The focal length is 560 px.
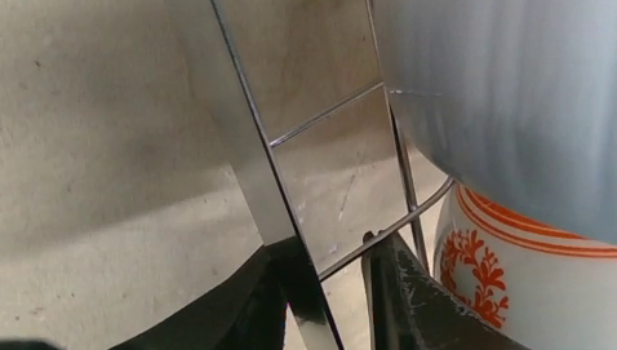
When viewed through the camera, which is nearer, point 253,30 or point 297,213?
point 253,30

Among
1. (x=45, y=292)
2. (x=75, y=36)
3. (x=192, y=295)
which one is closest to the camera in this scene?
(x=75, y=36)

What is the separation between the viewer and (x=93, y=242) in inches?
6.02

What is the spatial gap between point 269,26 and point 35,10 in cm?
5.5

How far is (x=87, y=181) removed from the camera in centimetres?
14.5

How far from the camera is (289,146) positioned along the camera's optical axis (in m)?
0.17

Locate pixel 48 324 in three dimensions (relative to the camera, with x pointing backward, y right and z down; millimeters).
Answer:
(-157, -69, 40)

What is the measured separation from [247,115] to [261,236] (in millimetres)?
40

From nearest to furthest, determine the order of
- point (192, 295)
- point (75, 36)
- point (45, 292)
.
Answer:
point (75, 36) < point (45, 292) < point (192, 295)

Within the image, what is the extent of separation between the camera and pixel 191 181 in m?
0.16

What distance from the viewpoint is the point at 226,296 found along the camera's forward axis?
0.334 feet

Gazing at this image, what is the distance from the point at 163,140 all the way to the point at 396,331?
0.294 ft

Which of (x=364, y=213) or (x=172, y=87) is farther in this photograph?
(x=364, y=213)

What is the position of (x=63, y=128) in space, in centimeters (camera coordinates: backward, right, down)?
(-13.6, -5.7, -1.1)

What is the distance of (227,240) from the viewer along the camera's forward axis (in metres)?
0.17

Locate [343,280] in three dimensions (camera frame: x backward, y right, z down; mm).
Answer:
(-204, 13, 38)

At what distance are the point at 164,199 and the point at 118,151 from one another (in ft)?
0.06

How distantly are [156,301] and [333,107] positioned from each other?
7.8 cm

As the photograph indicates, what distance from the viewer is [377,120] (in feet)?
0.60

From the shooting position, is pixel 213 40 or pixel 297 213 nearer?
pixel 213 40

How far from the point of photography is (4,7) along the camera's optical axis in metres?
0.12

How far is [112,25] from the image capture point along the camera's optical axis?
5.16 inches

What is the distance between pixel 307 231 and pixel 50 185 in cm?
7.9
